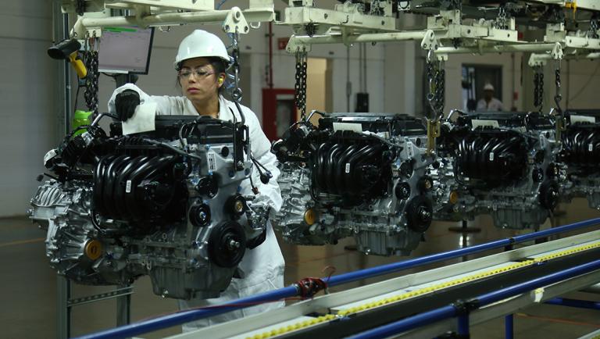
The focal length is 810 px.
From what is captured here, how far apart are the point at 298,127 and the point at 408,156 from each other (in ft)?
3.24

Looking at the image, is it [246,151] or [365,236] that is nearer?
[246,151]

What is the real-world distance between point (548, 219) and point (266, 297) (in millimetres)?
10113

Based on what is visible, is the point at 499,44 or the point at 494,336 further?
the point at 499,44

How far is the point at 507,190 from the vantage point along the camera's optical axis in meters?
8.34

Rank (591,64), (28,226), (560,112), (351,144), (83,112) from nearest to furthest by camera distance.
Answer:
(83,112) < (351,144) < (560,112) < (28,226) < (591,64)

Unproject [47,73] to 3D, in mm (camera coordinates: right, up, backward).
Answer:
(-4008, 1518, -12797)

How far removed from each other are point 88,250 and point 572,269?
2.67 meters

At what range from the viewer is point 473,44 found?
7.64 metres

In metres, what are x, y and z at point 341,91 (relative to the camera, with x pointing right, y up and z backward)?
(0.84, 1.59, -16.53)

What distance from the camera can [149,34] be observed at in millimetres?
6176

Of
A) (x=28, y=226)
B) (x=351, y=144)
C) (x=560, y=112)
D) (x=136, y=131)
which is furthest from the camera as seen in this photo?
(x=28, y=226)

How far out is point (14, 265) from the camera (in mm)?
9164

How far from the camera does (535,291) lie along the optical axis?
396 centimetres

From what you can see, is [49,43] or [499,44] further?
[49,43]

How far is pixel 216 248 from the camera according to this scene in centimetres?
437

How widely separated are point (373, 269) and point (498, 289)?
645 millimetres

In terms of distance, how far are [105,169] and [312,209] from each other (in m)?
2.78

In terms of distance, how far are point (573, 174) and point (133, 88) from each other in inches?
258

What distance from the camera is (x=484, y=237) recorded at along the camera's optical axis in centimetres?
1141

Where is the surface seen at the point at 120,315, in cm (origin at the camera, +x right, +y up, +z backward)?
(-124, -102, -560)

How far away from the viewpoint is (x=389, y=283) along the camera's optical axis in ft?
13.1

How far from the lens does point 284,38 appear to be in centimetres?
1520
